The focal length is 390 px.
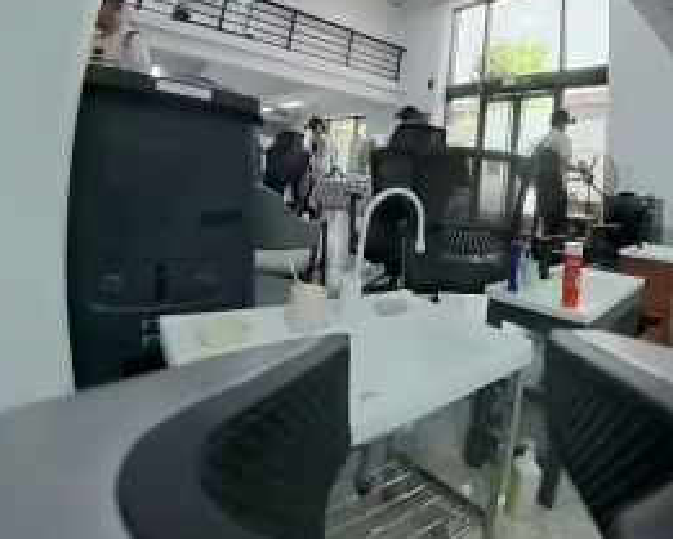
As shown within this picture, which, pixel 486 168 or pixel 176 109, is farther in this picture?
pixel 486 168

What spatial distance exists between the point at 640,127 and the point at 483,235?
13.574 feet

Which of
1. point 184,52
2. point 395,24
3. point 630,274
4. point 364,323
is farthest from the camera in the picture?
point 395,24

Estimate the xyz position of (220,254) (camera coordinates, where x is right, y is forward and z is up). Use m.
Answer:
(-0.302, 1.065, 0.033)

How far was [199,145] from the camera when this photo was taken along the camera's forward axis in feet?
3.119

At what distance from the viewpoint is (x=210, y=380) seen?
0.275 ft

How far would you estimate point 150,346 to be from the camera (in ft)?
3.305

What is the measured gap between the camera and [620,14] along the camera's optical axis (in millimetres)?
3491

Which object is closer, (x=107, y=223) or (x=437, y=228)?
(x=107, y=223)

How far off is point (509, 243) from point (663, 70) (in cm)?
435.3

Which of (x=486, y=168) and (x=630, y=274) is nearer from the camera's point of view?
(x=486, y=168)

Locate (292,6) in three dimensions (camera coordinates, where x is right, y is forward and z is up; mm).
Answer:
(-963, 5572, 4178)

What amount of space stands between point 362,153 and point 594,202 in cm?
423.9

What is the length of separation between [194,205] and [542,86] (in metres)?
5.836

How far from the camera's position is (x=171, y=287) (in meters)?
1.004

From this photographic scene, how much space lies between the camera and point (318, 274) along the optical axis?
184.6 centimetres

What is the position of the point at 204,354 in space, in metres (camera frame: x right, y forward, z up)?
(-0.250, 0.789, -0.165)

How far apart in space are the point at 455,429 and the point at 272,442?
1.871 metres

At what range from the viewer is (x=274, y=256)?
66.07 inches

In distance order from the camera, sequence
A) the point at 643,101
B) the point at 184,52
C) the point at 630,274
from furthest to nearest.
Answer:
the point at 184,52 > the point at 643,101 > the point at 630,274

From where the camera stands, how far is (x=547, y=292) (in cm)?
131.9

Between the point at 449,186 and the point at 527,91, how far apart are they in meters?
5.109

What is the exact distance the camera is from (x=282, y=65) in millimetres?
5937
